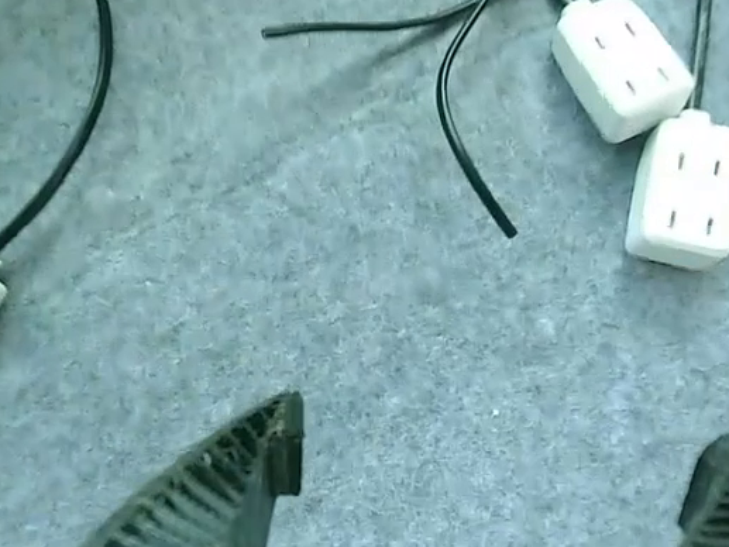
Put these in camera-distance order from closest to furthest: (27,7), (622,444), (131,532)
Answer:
(131,532)
(622,444)
(27,7)

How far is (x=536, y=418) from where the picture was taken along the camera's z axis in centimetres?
23.6

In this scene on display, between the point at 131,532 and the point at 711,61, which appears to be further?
the point at 711,61

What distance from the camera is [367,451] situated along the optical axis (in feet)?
0.78

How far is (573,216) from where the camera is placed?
0.824ft

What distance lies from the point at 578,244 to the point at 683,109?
69 millimetres

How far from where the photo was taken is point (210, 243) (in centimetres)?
25.8

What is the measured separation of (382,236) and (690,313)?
0.12 metres

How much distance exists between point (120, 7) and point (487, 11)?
15.9 cm

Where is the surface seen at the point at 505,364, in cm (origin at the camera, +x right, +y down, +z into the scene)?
(5.3, 3.5, 24.1)

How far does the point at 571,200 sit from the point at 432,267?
6.0cm

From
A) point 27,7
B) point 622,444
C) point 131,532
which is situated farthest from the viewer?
point 27,7

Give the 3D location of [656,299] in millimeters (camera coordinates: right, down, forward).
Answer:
(110, 10, 242)

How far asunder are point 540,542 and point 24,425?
0.20 metres

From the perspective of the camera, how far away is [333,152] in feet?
0.86

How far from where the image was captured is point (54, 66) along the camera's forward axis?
27.8 cm

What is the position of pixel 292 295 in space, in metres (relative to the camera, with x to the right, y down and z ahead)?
(-0.029, 0.009, 0.251)

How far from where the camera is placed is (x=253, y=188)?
0.860ft

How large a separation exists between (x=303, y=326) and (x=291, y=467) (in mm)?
139

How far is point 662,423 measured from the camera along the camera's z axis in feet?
0.76

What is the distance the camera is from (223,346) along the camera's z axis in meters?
0.25

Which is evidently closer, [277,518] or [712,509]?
[712,509]

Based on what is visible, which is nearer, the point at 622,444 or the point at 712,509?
the point at 712,509
